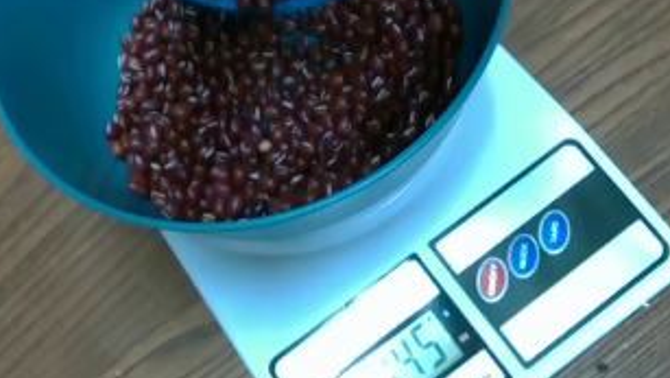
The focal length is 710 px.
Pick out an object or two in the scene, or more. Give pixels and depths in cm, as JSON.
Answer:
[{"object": "scale", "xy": [518, 300], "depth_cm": 25.2}]

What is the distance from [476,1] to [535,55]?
2.99 inches

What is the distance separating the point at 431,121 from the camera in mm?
236

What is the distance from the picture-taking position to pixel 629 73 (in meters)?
0.292

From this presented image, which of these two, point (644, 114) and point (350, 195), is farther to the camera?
point (644, 114)

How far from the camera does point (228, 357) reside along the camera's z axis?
281 millimetres

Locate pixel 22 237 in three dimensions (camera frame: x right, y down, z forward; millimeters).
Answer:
(-138, 21, 315)

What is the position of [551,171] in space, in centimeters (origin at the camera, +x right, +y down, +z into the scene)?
(8.0, -0.6, 26.2)

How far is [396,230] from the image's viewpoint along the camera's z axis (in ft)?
0.864

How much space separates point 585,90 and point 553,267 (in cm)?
8.3

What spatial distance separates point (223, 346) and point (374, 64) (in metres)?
0.125

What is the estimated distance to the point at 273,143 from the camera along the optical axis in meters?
0.250

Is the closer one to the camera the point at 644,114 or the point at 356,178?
the point at 356,178

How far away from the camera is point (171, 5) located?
0.916 feet

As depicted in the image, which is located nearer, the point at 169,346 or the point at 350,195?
the point at 350,195

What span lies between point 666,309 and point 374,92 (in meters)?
0.134

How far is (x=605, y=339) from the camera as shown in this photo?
0.847ft

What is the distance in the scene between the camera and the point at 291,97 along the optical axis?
259 millimetres
